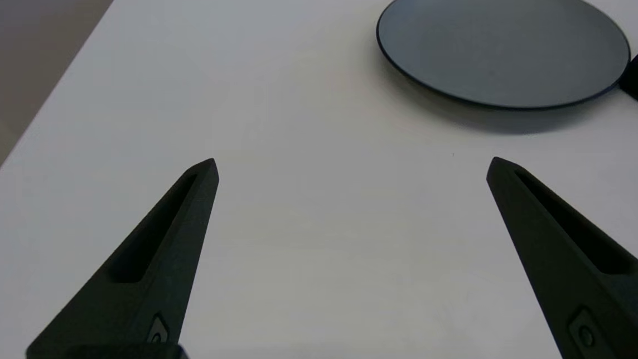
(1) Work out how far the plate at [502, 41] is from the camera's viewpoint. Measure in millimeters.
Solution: 350
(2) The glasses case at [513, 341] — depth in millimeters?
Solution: not visible
